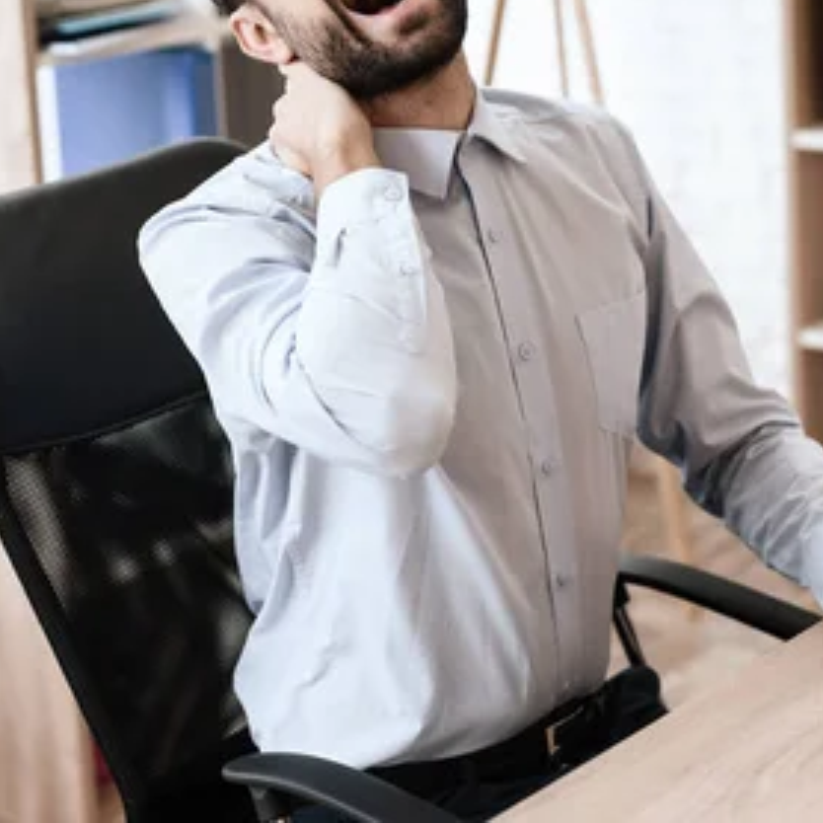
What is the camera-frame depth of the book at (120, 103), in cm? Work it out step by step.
Edges: (43, 122), (217, 98)
Physical span across the line of sight ≈ 27.6 cm
Span in pixels = √((217 - 43)² + (122 - 98)²) = 176 px
Focal length ≈ 2270 px
Distance = focal length · physical span / span in pixels = 2270 · 27.6 / 176 = 356.0 cm
